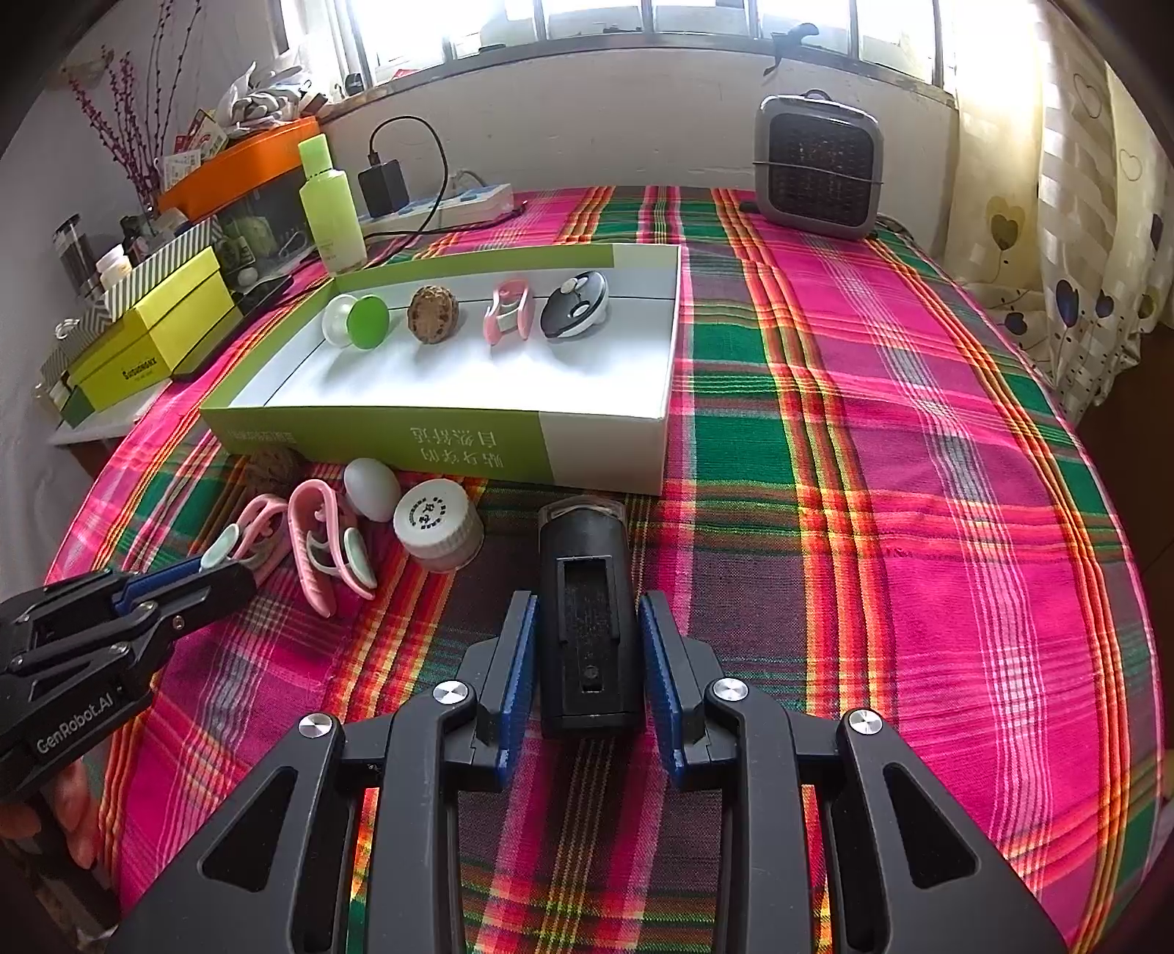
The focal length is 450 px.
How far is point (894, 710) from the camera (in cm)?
9.7
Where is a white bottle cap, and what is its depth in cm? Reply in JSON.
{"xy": [438, 525], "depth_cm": 13.6}
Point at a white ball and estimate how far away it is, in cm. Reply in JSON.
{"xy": [373, 488], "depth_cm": 14.7}
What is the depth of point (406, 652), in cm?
12.9
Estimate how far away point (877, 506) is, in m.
0.14
